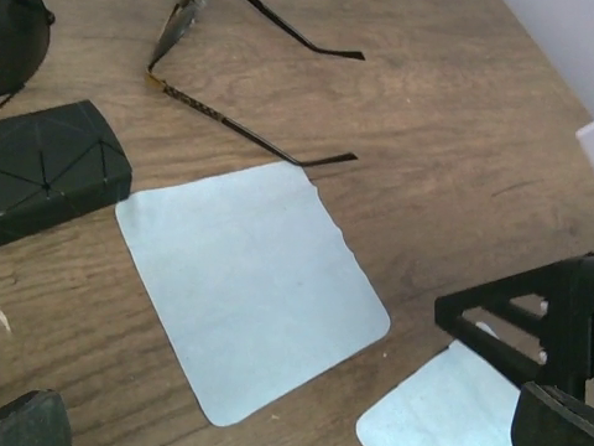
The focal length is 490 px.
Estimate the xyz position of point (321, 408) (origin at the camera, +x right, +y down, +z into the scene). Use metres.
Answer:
(0.014, 0.104, 0.268)

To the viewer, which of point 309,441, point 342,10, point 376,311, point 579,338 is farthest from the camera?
point 342,10

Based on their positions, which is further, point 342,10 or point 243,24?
point 342,10

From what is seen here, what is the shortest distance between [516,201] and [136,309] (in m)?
0.336

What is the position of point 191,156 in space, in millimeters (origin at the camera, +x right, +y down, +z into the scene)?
(-69, -43, 317)

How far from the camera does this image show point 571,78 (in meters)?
0.619

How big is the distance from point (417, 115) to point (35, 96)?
0.302 metres

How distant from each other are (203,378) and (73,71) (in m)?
0.213

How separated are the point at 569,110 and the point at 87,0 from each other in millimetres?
501

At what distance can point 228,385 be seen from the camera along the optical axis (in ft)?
0.831

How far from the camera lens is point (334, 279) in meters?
0.314

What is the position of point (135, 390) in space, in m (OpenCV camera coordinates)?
(-0.080, 0.083, 0.235)

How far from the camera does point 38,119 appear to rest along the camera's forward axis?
9.78 inches

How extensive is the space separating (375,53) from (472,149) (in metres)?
0.125

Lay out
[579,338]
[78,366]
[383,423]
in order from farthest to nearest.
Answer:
[383,423] → [78,366] → [579,338]

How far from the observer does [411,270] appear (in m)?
0.343

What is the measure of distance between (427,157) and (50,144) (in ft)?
0.949

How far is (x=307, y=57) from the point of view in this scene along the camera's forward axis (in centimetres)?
41.4

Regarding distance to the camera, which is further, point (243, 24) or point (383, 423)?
point (243, 24)

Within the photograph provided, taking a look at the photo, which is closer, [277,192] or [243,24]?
[277,192]

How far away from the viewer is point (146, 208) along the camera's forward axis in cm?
28.6

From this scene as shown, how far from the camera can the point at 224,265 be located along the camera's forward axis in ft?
0.944

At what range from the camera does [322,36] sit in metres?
0.437
